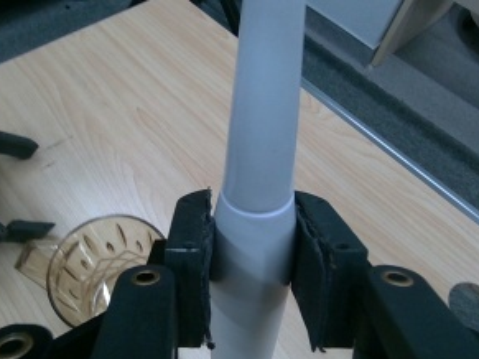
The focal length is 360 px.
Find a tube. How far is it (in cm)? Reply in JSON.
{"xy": [264, 124], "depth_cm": 7.4}
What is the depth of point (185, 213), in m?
0.091
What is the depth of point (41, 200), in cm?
35.1
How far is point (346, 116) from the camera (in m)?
1.265
